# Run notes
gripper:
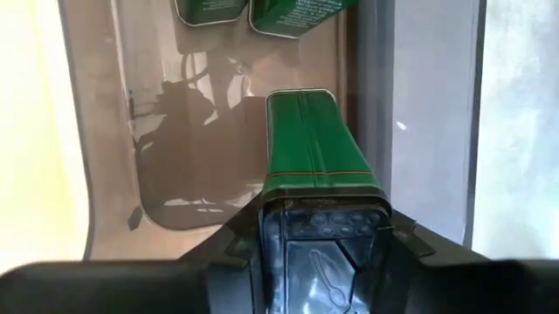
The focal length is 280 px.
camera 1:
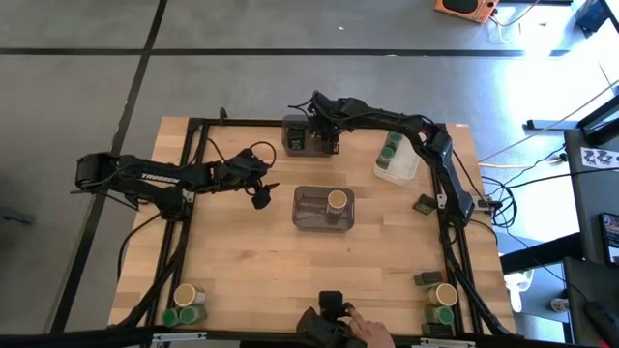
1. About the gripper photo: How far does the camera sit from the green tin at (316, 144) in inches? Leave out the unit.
3.7
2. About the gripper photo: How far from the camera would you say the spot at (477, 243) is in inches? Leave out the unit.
9.1
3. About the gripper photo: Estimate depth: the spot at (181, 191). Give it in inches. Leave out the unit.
6.1
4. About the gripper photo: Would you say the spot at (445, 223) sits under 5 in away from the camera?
No
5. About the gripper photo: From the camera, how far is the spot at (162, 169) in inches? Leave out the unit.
5.9
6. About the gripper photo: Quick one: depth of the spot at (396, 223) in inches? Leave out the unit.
2.9
